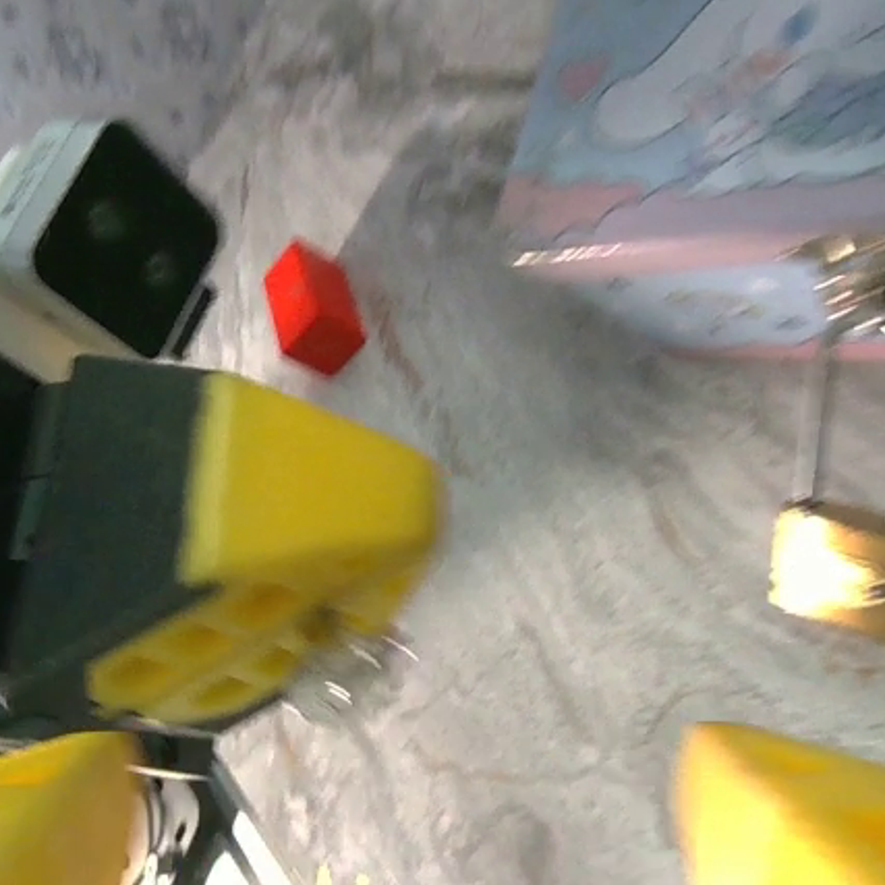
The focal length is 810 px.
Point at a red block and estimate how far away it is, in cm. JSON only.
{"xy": [311, 305], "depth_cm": 36.0}
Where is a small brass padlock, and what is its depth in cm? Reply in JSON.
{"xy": [846, 562], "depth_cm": 17.8}
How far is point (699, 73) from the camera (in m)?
0.176
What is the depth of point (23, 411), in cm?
15.8
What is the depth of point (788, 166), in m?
0.153
